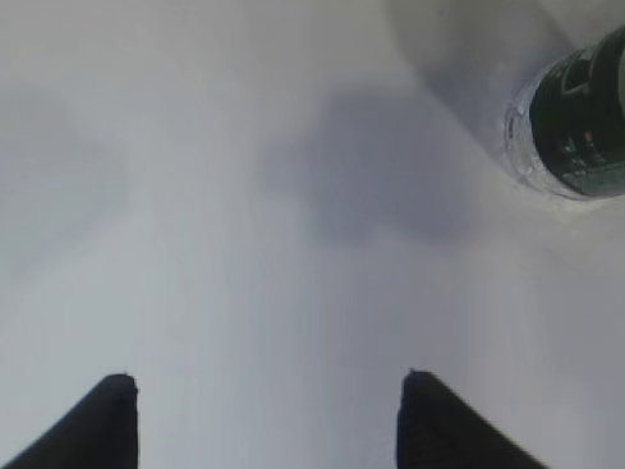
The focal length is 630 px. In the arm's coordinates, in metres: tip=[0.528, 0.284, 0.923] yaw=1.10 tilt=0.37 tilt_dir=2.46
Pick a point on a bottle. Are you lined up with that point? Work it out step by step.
Bottle: pixel (596, 120)
Going straight down, the gripper lands at: (234, 327)
Offset right in the image ~ 0.114 m
Offset up in the image ~ 0.075 m
Image right, in the arm's axes = (cos(yaw), sin(yaw)) = (cos(1.10), sin(1.10)) = (0.454, 0.891)
Image up, in the arm's axes = (-sin(yaw), cos(yaw)) = (-0.891, 0.454)
Move = offset right * image right + offset up * image up = 0.114 * (0.454, 0.891) + 0.075 * (-0.891, 0.454) = (-0.015, 0.136) m
Goal = tip + move = (0.528, 0.284) + (-0.015, 0.136) = (0.513, 0.420) m
Length of the move = sqrt((-0.015)**2 + 0.136**2) = 0.137 m
Lined up (within 0.02 m)? 0.137 >= 0.02, so no
